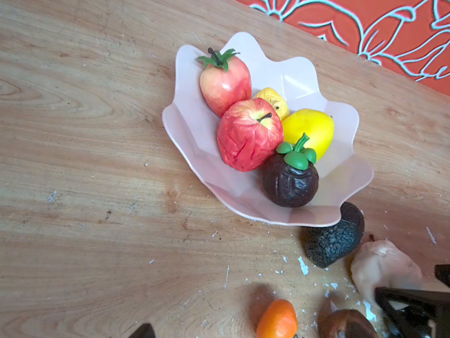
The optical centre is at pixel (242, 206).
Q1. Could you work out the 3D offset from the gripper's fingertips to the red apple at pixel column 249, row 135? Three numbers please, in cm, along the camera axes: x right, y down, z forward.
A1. 0.2, -11.4, 14.3

